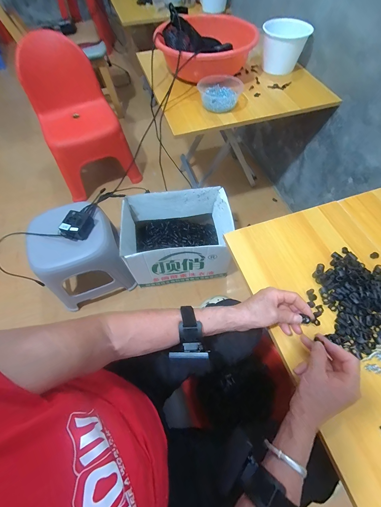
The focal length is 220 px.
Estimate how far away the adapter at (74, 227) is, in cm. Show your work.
Endpoints: (59, 225), (94, 225)
Actual size ≈ 11.6 cm
Size in pixels = 94 - 59 = 35 px
Distance = focal length · actual size / size in pixels = 220 · 11.6 / 35 = 72.9 cm
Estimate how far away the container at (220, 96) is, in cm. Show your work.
Endpoints: (196, 86), (243, 86)
Actual size ≈ 15.7 cm
Size in pixels = 243 - 196 = 47 px
Distance = focal length · actual size / size in pixels = 220 · 15.7 / 47 = 73.5 cm
